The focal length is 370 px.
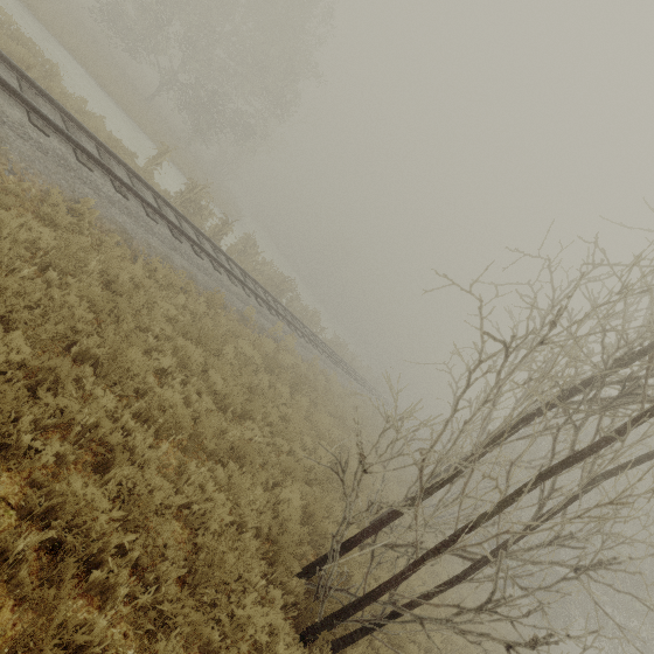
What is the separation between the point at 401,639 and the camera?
7.05 m

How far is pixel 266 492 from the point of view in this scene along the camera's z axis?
6457mm

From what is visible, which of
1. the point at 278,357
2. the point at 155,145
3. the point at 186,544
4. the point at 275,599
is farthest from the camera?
the point at 155,145

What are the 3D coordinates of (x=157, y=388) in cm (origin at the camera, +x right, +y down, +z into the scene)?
(-262, 95, 567)

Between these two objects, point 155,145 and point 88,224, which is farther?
point 155,145

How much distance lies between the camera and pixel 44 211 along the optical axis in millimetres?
6317

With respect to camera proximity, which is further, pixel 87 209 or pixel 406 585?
pixel 406 585

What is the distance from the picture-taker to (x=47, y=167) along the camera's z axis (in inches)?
274

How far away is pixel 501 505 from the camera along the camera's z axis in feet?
14.3

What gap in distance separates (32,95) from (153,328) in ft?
19.6

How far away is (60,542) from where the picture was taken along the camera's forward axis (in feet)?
10.7

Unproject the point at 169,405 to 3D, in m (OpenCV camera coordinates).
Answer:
(-2.47, 1.24, 5.80)

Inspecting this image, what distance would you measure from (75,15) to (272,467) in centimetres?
3322

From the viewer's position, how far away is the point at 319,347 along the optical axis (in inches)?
849

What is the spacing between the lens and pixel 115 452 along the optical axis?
4.26m

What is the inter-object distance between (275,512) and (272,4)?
34.1 metres

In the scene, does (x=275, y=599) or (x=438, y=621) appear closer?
(x=438, y=621)

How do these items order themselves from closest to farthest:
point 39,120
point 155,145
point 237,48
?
1. point 39,120
2. point 155,145
3. point 237,48

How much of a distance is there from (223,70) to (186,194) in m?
17.4

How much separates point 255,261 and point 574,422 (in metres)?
18.9

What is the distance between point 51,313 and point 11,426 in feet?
5.69

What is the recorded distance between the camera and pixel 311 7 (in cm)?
2722

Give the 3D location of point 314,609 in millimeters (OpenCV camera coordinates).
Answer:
(-187, 4054, 5293)
